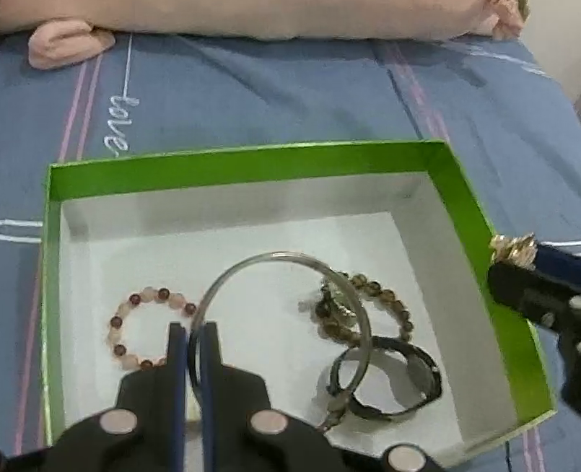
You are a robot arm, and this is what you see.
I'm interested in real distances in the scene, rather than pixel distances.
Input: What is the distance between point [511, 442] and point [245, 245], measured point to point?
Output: around 24.8 centimeters
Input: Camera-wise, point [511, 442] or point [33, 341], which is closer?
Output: point [33, 341]
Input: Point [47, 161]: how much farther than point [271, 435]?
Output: around 22.2 centimeters
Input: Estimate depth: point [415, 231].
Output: around 33.8 centimeters
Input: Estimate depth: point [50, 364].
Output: around 17.1 centimeters
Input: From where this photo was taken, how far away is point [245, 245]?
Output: around 30.0 centimeters
